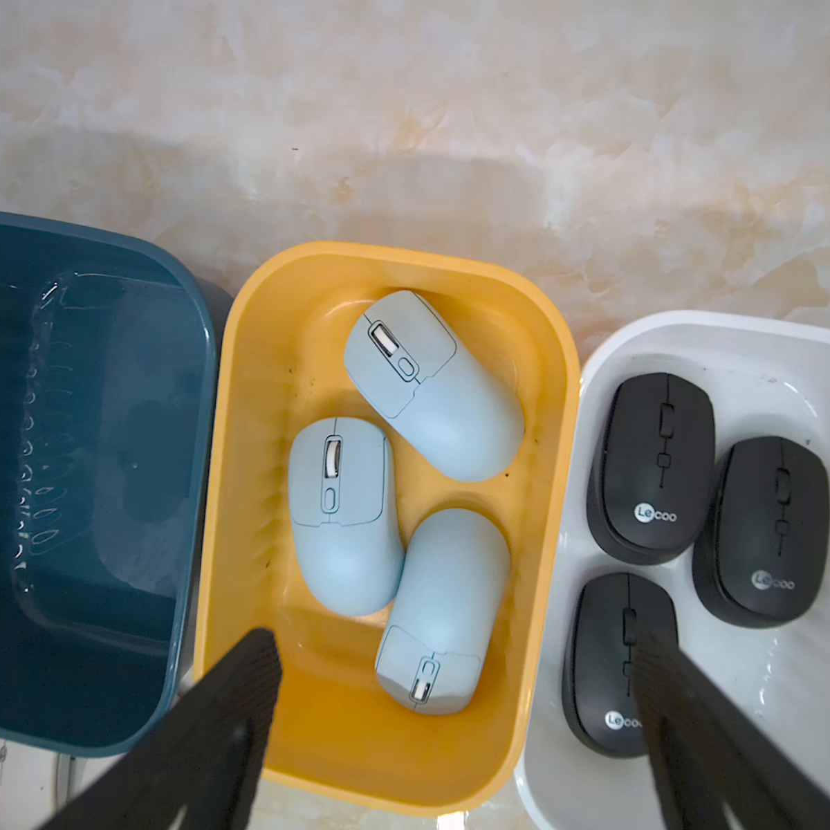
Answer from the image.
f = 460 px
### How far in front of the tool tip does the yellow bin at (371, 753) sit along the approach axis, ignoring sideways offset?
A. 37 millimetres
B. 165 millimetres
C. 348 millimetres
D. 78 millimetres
D

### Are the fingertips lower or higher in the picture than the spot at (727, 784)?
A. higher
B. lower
A

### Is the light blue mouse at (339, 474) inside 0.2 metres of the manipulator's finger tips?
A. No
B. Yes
B

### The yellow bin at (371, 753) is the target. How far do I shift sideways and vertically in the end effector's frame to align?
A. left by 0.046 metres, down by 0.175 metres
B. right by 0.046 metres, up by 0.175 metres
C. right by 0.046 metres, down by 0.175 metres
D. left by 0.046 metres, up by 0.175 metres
A

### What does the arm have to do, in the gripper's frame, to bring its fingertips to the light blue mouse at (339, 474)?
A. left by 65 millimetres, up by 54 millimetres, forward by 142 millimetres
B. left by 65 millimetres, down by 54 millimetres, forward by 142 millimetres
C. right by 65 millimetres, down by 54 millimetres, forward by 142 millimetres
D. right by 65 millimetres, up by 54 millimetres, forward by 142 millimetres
B

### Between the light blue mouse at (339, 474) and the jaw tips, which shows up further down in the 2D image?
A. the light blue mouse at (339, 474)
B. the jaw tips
B

